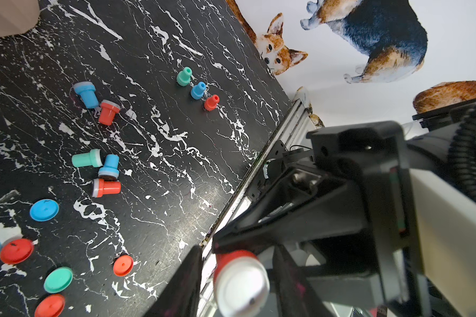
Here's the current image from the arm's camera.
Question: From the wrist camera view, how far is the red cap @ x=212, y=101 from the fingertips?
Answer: 34.4 cm

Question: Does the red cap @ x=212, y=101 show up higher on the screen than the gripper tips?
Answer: yes

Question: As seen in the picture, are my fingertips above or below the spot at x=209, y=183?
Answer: below

